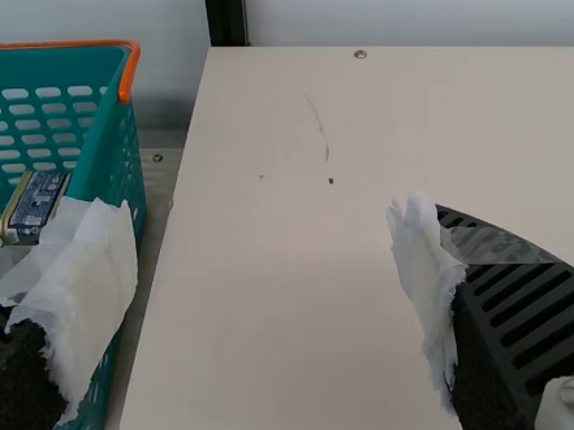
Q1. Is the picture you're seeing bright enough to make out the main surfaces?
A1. Yes, the light is even enough to make out the main surfaces clearly, though the image is slightly soft.

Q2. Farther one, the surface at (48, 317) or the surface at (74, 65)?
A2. surface at (74, 65)

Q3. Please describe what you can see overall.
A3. A pale, flat surface with a few scuffs and dark specks fills the middle of the view. On the left is a teal plastic basket with an orange rim and a small dark tin-like item inside, and on the right is a black slatted object. Dark gripper fingers wrapped in white, tissue-like material and clear film reach in from both lower corners.

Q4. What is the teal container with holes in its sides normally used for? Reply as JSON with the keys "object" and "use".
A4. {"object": "plastic basket", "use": "holding and carrying items"}

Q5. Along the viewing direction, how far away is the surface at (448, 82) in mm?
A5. 524

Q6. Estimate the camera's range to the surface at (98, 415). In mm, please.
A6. 420

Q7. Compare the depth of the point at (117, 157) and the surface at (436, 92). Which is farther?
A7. surface at (436, 92)

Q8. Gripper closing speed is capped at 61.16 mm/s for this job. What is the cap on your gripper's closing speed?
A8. 61.16 mm/s

